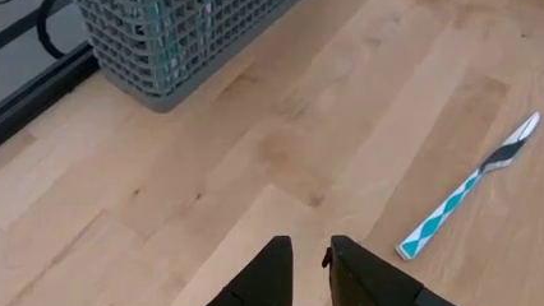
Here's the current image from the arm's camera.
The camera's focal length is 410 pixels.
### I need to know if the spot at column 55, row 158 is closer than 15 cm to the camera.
No

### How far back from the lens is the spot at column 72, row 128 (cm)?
About 37.4 cm from the camera.

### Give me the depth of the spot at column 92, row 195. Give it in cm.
Around 33.8 cm.

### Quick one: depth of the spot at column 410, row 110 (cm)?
41.7 cm, roughly.

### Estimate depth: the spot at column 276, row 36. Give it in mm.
That's 461 mm.

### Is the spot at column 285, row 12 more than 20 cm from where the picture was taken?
Yes

